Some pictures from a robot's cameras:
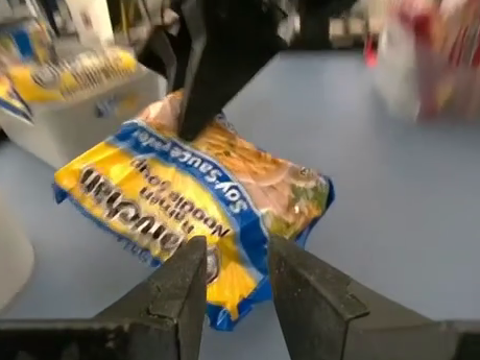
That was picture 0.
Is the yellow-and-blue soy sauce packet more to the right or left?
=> left
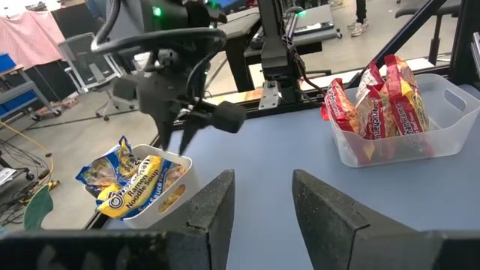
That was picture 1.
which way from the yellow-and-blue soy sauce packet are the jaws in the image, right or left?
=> right
